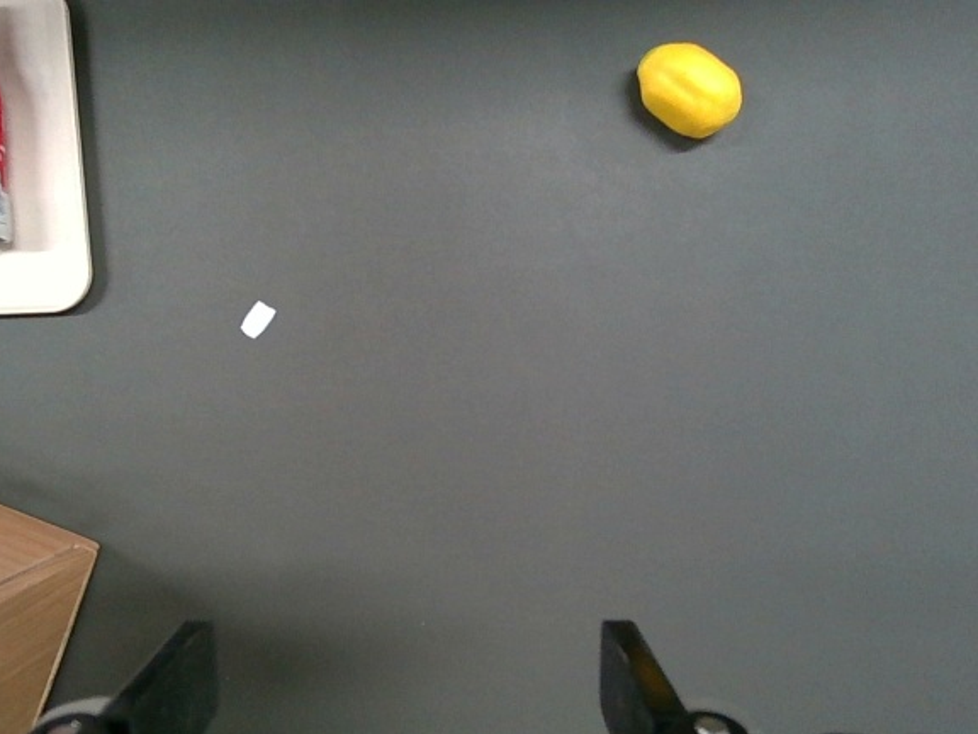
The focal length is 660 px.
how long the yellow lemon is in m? 0.084 m
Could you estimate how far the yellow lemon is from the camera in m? 0.484 m
